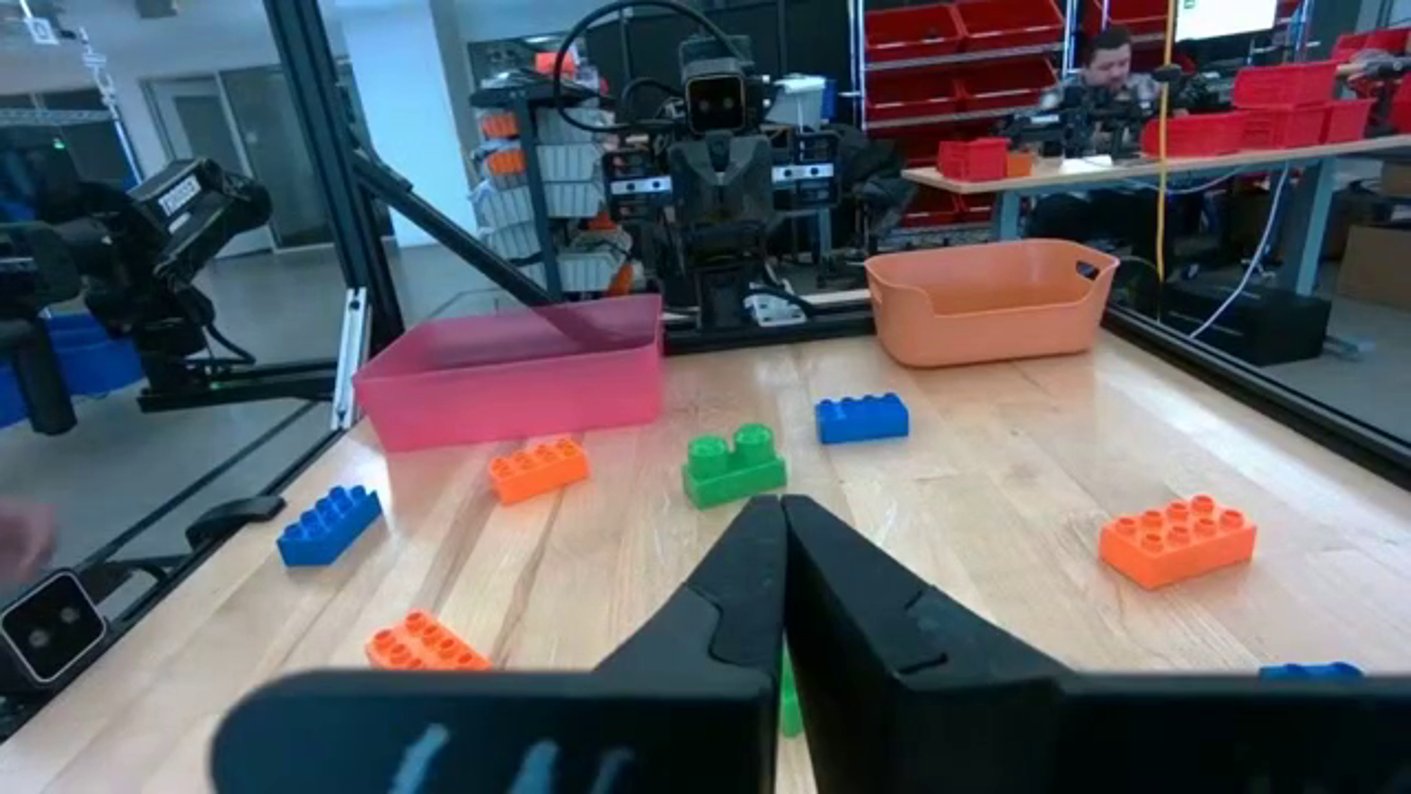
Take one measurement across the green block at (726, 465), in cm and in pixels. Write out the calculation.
Actual size ≈ 6.0 cm
Edges: (683, 478), (775, 452)
Apparent size = √((775 - 683)² + (478 - 452)²) = 96 px
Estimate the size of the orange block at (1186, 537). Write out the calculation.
Actual size ≈ 6.9 cm
Edges: (1104, 561), (1249, 520)
Apparent size = √((1249 - 1104)² + (561 - 520)²) = 151 px
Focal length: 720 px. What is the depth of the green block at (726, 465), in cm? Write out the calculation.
Distance from the camera = focal length · actual size / apparent size = 720 · 6.0 / 96 = 45.0 cm
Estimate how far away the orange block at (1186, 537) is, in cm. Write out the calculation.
Distance from the camera = focal length · actual size / apparent size = 720 · 6.9 / 151 = 32.9 cm
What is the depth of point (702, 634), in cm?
6.3
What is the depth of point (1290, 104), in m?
2.20
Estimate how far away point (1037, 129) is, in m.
2.44
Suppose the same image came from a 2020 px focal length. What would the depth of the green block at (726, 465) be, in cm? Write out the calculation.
Distance from the camera = focal length · actual size / apparent size = 2020 · 6.0 / 96 = 126.2 cm
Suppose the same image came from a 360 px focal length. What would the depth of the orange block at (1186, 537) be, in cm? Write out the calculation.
Distance from the camera = focal length · actual size / apparent size = 360 · 6.9 / 151 = 16.5 cm
